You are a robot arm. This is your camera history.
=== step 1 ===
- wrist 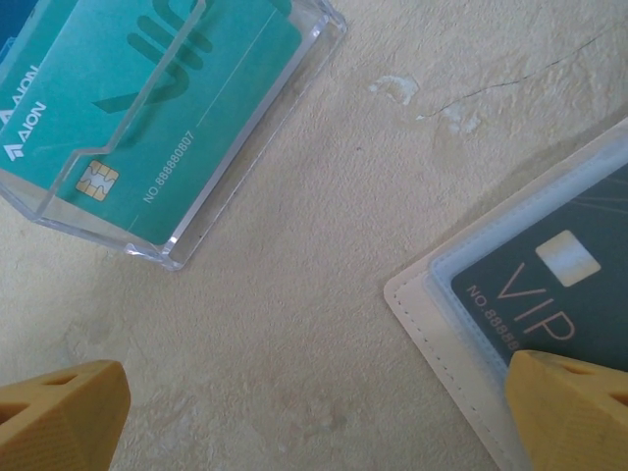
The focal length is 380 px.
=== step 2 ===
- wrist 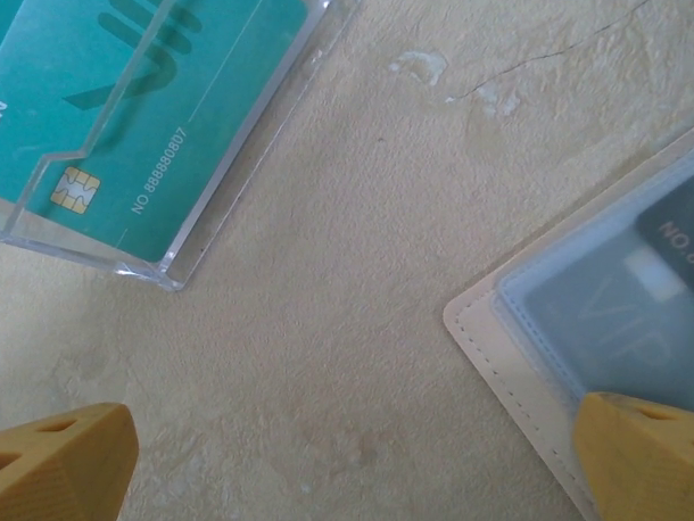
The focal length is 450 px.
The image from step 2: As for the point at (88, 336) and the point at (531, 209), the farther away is the point at (88, 336).
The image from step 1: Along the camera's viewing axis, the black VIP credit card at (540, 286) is 10 cm out.
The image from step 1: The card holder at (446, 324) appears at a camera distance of 11 cm.
